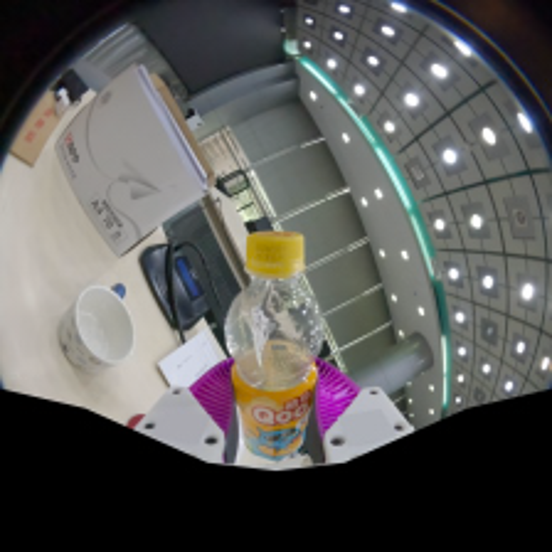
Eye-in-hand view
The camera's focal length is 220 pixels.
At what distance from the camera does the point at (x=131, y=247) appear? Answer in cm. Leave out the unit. 33.8
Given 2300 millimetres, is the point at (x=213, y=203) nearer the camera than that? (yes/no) yes
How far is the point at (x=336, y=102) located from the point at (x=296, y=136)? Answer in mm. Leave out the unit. 1698
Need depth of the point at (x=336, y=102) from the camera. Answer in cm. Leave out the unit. 283.4
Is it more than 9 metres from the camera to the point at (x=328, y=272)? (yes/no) no
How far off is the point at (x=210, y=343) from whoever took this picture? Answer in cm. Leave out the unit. 51.4
